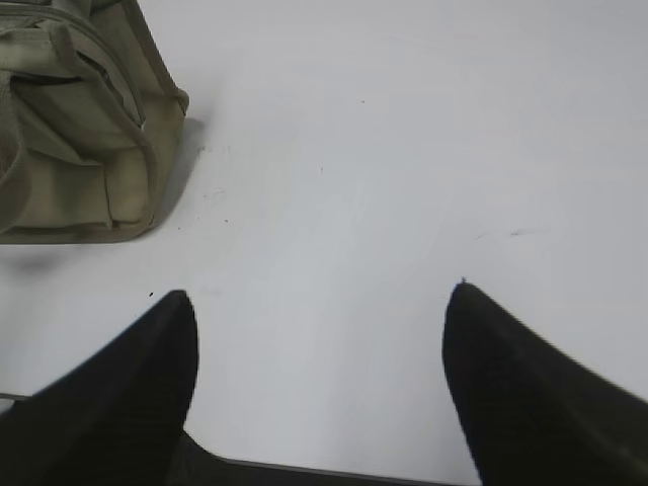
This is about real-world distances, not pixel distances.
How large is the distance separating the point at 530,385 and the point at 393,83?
446 millimetres

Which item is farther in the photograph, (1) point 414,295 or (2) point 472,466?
(1) point 414,295

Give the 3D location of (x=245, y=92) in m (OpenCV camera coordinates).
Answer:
(-0.082, -0.133, 0.503)

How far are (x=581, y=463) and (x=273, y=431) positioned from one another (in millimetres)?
279

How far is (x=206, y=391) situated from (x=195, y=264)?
101 mm

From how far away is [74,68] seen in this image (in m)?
0.287

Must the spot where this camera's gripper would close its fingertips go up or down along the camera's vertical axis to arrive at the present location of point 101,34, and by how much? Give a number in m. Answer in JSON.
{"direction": "up", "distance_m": 0.145}

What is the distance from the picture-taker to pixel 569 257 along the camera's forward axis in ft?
1.199

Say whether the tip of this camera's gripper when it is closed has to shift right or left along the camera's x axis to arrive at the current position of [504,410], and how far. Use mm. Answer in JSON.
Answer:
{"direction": "right", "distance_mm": 32}

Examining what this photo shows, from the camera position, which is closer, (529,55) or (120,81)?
(120,81)

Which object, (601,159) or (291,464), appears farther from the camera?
(601,159)

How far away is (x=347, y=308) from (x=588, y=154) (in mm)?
244

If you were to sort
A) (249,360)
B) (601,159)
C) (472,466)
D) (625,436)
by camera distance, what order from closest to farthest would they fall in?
(625,436), (472,466), (249,360), (601,159)

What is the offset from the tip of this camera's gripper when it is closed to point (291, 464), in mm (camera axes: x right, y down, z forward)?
(-20, 120, 182)

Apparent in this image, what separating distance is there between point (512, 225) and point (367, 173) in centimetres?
12.6

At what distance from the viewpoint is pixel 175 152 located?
0.447 meters

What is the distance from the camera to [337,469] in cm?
30.0

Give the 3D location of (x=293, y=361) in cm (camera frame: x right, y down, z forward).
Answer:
(-2.3, 9.4, 33.8)

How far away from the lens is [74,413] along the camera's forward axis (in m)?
0.072

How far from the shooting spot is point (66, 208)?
0.390m

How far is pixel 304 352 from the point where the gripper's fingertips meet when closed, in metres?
0.229

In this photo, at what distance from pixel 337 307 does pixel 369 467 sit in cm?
10.5

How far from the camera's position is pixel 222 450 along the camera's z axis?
0.311 m

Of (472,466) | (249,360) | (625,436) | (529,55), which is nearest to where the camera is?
(625,436)

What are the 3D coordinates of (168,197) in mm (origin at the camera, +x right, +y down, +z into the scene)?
(-137, -23, 434)

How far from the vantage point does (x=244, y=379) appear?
1.099 feet

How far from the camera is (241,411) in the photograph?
32.3 cm
